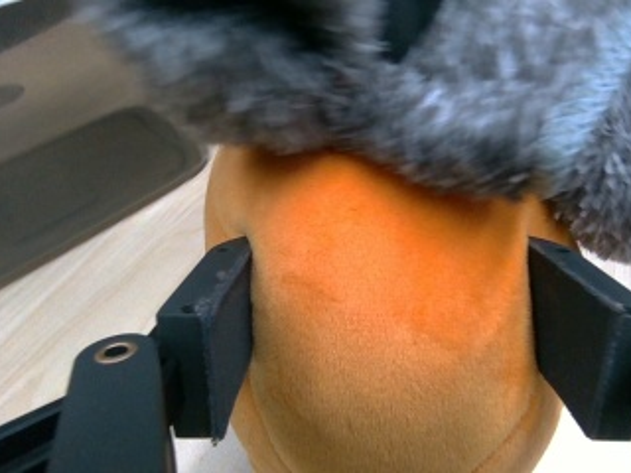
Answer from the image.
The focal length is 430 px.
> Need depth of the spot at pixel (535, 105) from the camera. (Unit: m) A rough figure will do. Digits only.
0.08
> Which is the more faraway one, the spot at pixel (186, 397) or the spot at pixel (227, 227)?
spot at pixel (227, 227)
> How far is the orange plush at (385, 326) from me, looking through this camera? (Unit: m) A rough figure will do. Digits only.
0.08
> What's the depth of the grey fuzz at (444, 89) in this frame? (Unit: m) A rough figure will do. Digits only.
0.09
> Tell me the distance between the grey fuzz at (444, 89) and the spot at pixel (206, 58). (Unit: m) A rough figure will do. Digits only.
0.05
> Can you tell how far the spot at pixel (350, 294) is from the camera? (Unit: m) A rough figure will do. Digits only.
0.08
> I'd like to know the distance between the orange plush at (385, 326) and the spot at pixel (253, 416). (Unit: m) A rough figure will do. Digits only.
0.04
